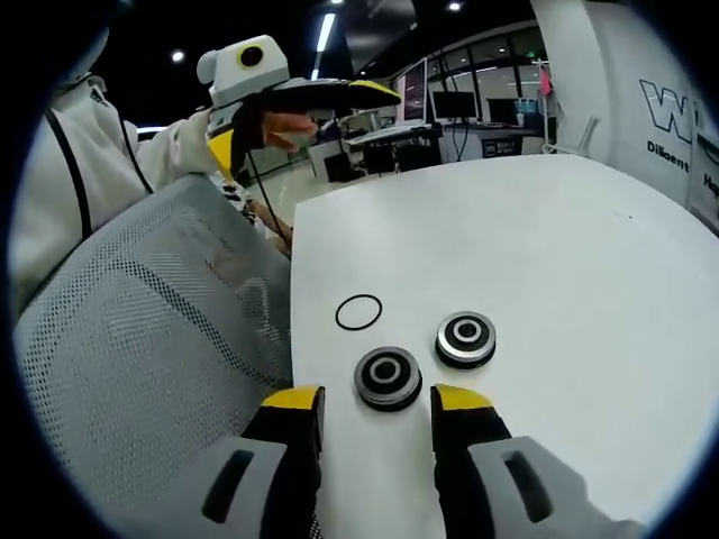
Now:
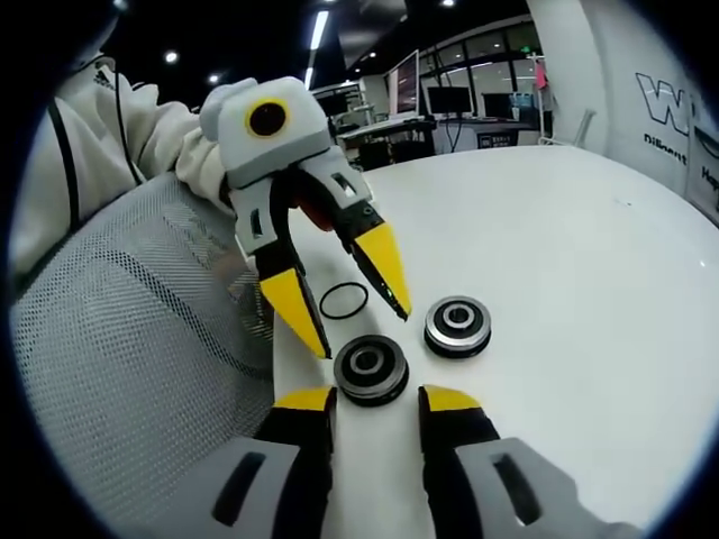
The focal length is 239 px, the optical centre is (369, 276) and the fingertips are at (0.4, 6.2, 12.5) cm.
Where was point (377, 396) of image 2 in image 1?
[394, 403]
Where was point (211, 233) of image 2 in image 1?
[222, 235]
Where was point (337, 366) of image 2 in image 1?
[357, 375]
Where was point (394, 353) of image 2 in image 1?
[409, 363]
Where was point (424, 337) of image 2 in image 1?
[435, 348]
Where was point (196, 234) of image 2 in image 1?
[207, 237]
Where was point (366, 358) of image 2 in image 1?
[384, 368]
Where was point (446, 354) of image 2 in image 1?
[455, 365]
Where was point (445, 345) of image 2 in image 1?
[455, 357]
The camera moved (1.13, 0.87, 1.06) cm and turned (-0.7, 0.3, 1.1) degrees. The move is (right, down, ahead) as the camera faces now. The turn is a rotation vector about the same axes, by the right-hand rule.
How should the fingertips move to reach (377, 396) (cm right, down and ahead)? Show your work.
In image 1: (394, 403)
Lens distortion: too large to triangulate
Depth by eye ≈ 11.7 cm
Right of the camera ≈ 0.4 cm
Down from the camera ≈ 6.5 cm
Offset = (right, down, depth) − fingertips = (0.4, 6.5, 11.7) − (0.4, 6.2, 12.5) = (0.0, 0.3, -0.8) cm
If I closed now, would that point be between the fingertips? yes
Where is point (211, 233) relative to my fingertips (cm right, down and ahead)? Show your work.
In image 1: (222, 235)
Lens distortion: too large to triangulate
Depth by eye ≈ 23.0 cm
Right of the camera ≈ -18.3 cm
Down from the camera ≈ -5.1 cm
Offset = (right, down, depth) − fingertips = (-18.3, -5.1, 23.0) − (0.4, 6.2, 12.5) = (-18.7, -11.3, 10.5) cm
If I closed now, would that point be between the fingertips? no
